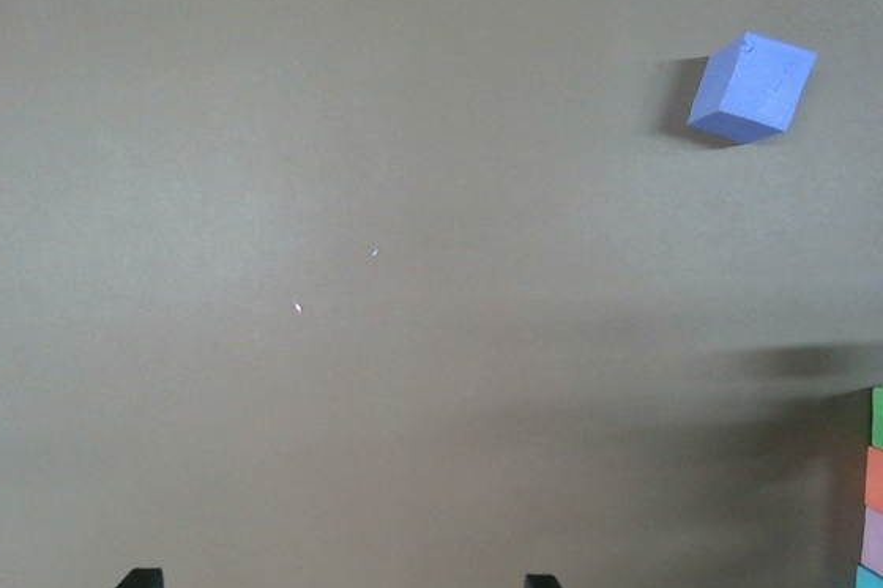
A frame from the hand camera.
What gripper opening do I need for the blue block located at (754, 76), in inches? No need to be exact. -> 3 inches
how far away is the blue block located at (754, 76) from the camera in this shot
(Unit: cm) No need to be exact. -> 49 centimeters
